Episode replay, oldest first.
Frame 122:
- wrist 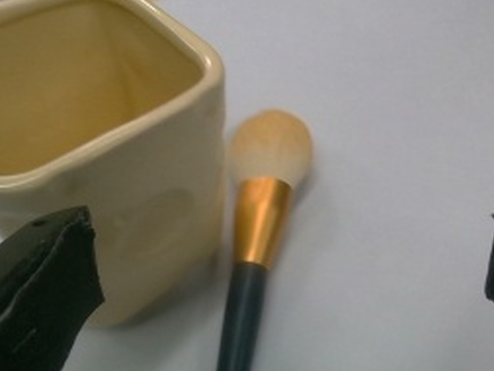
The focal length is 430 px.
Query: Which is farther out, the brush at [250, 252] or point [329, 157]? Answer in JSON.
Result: {"result": "point [329, 157]"}
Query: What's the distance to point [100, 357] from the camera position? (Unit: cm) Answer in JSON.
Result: {"result_cm": 18.2}
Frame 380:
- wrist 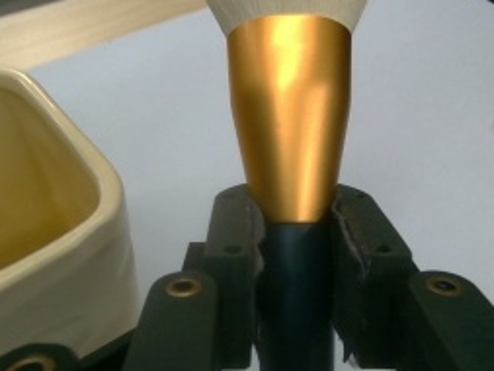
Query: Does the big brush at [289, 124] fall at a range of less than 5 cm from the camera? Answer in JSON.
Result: {"result": false}
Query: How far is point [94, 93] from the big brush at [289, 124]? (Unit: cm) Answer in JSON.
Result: {"result_cm": 24.4}
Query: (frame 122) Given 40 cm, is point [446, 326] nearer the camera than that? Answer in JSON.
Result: {"result": true}
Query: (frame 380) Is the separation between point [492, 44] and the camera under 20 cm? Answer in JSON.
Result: {"result": false}
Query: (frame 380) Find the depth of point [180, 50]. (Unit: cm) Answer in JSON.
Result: {"result_cm": 34.3}
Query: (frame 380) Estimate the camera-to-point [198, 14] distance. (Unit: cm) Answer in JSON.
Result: {"result_cm": 37.7}
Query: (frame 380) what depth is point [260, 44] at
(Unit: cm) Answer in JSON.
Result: {"result_cm": 8.9}
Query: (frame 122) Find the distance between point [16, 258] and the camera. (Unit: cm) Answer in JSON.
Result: {"result_cm": 6.9}
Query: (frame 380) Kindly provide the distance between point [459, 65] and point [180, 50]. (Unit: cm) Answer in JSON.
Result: {"result_cm": 25.5}
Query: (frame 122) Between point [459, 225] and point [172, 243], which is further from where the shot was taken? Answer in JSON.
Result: {"result": "point [459, 225]"}
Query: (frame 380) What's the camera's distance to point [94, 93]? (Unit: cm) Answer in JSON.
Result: {"result_cm": 29.8}
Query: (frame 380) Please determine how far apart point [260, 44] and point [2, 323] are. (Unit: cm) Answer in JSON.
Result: {"result_cm": 9.4}
